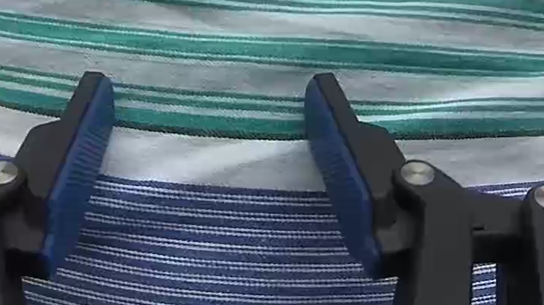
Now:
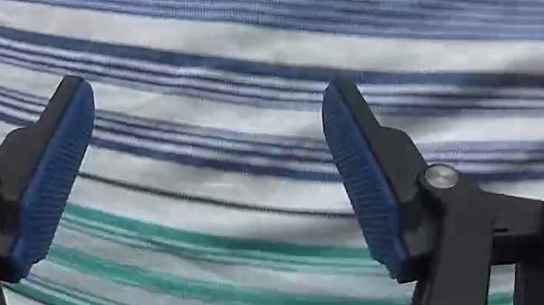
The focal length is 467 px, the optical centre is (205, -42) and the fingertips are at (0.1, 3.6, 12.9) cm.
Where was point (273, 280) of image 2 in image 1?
[276, 24]
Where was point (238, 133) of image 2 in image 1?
out of view
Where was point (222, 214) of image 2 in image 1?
out of view
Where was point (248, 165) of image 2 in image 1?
out of view
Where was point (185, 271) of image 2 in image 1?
[170, 22]
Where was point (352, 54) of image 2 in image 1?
out of view
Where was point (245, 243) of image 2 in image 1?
out of view
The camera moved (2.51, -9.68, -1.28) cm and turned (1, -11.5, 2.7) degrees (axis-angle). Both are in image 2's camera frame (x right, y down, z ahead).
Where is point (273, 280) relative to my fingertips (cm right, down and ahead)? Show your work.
Match in image 1: (276, 24)
Lens distortion: too large to triangulate
Depth ≈ 13.8 cm
Right of the camera ≈ 2.4 cm
Down from the camera ≈ 11.6 cm
Offset = (right, down, depth) - fingertips = (2.4, 11.6, 13.8) - (0.1, 3.6, 12.9) = (2.3, 8.0, 0.9) cm
Between the fingers? no
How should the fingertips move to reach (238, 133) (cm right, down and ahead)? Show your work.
Match in image 1: out of view, so can't triangulate
Depth ≈ 17.1 cm
Right of the camera ≈ 1.3 cm
Down from the camera ≈ 6.7 cm
Offset = (right, down, depth) - fingertips = (1.3, 6.7, 17.1) - (0.1, 3.6, 12.9) = (1.2, 3.1, 4.2) cm
Between the fingers? no
